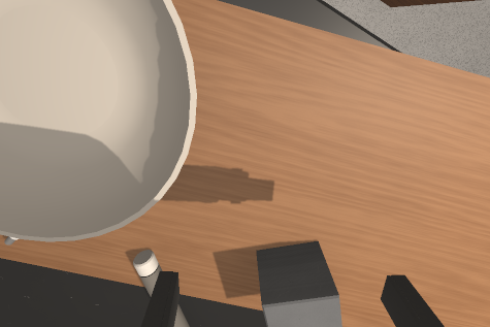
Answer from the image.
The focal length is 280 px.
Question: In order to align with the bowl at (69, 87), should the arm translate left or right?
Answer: left

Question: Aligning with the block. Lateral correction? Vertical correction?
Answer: 2.0 cm to the right, 4.5 cm down

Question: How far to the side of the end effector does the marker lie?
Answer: 8.0 cm to the left

